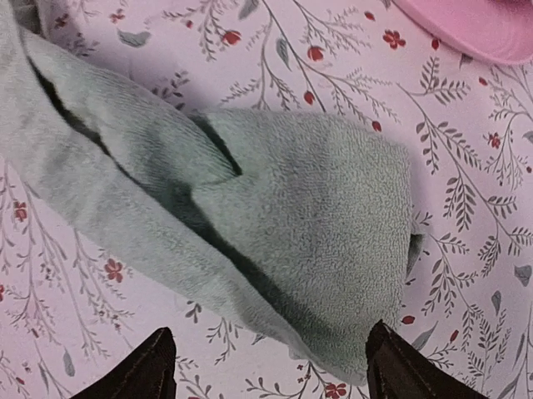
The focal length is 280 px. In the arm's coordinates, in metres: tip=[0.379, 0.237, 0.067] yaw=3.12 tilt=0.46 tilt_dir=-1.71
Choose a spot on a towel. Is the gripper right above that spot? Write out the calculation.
Towel: at (271, 216)
Going straight down, the gripper lands at: (266, 308)
Offset right in the image ≈ 0.003 m
Offset up in the image ≈ 0.045 m
Image right, in the arm's axes = (cos(yaw), sin(yaw)) = (cos(3.12), sin(3.12)) = (-1.000, 0.022)
Image up, in the arm's axes = (-sin(yaw), cos(yaw)) = (-0.022, -1.000)
Move = offset right × image right + offset up × image up = 0.003 × (-1.000, 0.022) + 0.045 × (-0.022, -1.000) = (-0.004, -0.045) m
Goal = tip + move = (0.379, 0.237) + (-0.004, -0.045) = (0.375, 0.192) m
Distance to move = √((-0.004)² + (-0.045)²) = 0.045 m
Lined up (within 0.02 m)? 0.045 ≥ 0.02, so no
